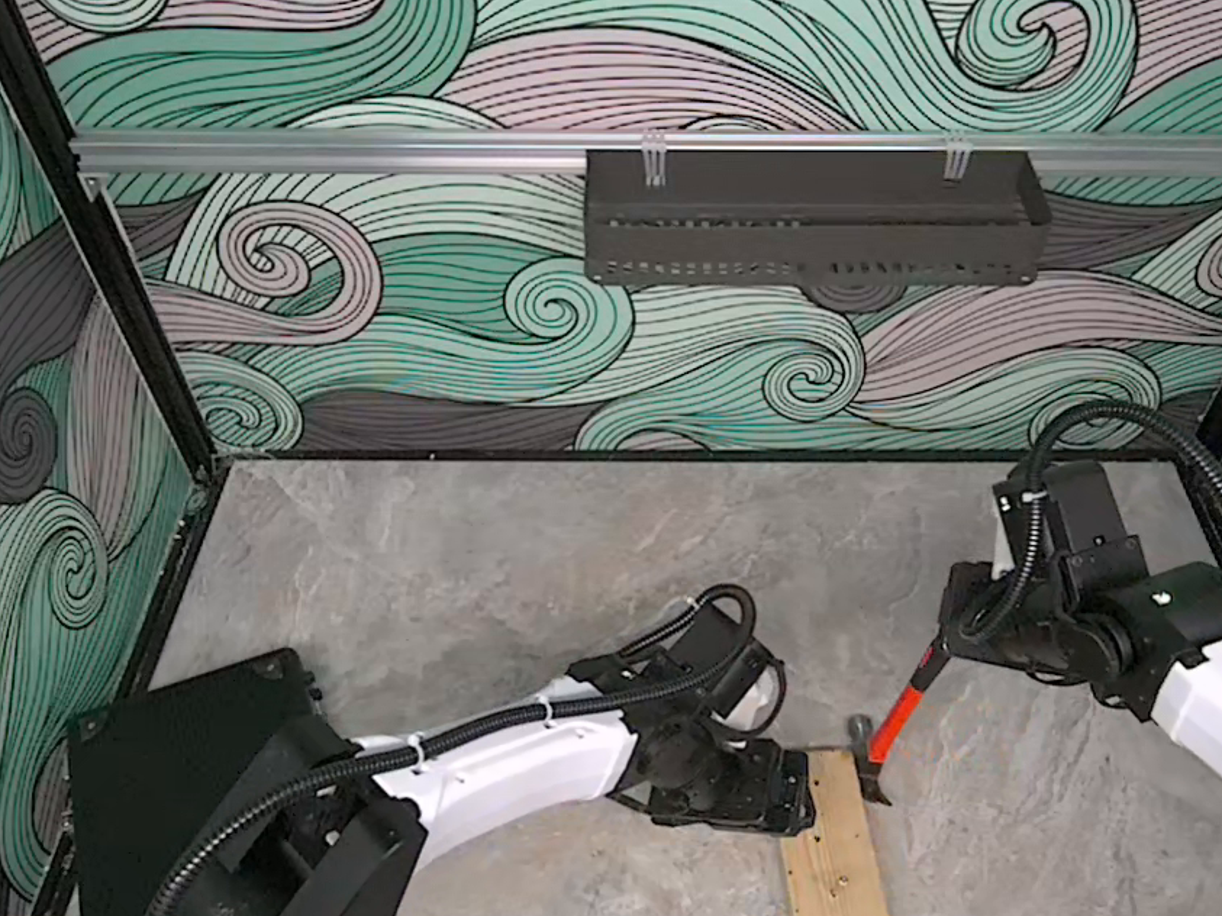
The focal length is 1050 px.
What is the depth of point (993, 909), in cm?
89.5
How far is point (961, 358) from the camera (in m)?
1.182
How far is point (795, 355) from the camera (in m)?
1.181
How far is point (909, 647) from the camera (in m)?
1.071
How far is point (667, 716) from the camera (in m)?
0.650
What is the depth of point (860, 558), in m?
1.144
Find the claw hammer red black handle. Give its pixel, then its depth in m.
(873, 747), 0.941 m
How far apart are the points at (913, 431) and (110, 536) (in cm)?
89.3
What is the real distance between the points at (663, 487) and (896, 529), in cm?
26.8
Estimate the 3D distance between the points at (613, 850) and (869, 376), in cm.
60.6
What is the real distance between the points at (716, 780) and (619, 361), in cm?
56.7
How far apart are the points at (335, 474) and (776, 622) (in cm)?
53.6
